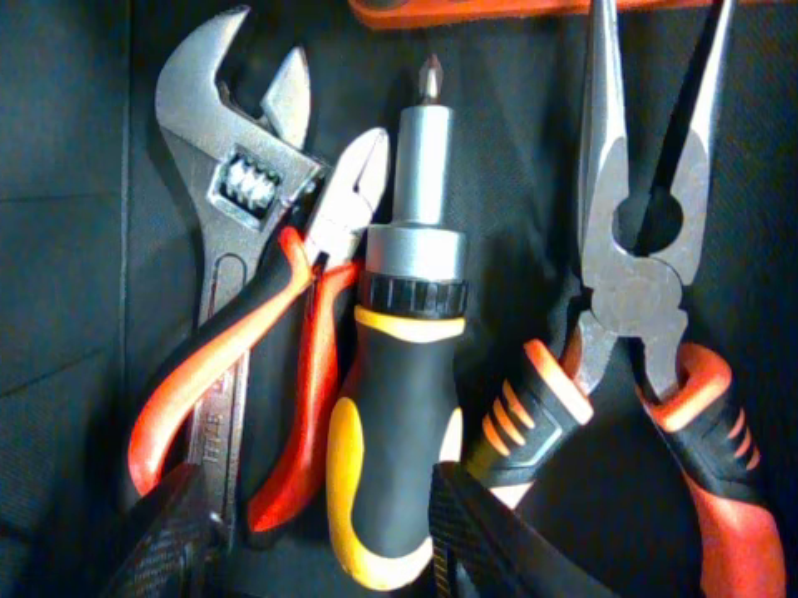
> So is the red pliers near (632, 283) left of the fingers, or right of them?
right
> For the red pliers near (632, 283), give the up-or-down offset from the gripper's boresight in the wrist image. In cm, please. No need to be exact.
up 3
